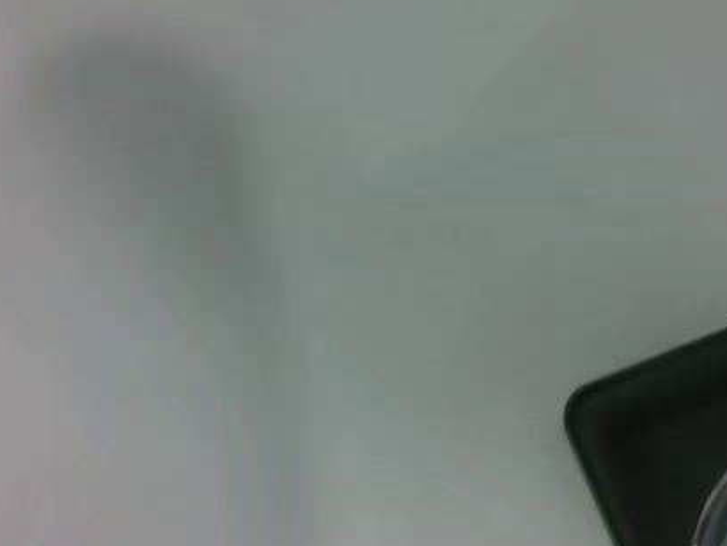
The case near 655,454 or the point at 250,59, farther from camera? Answer: the point at 250,59
The point at 197,68 or the point at 607,463, farther from camera? Answer: the point at 197,68
What's the camera's distance to the point at 206,312? [centimetres] Round it. Answer: approx. 30 cm
How distant is the point at 203,284 from the point at 607,463? [centimetres] Round it. Answer: approx. 12 cm
How much distance lies between the case near 655,454 and the point at 57,382, point to point? [centimetres] Round it. Answer: approx. 16 cm
is the point at 57,382 further away than 20 cm from cam
Answer yes or no. Answer: yes
